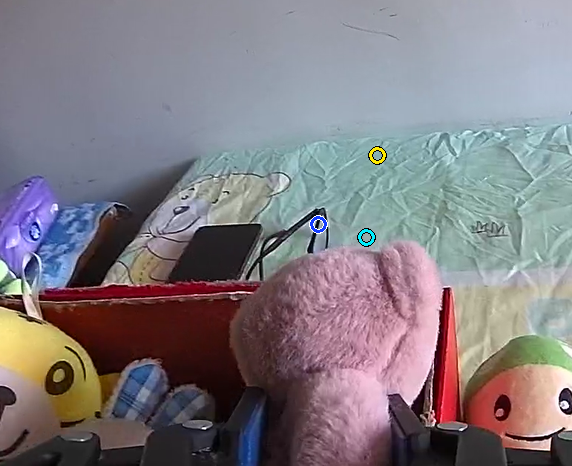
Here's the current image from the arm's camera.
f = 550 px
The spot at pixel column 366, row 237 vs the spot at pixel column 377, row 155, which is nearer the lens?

spot at pixel column 366, row 237

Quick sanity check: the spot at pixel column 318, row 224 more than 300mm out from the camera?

Yes

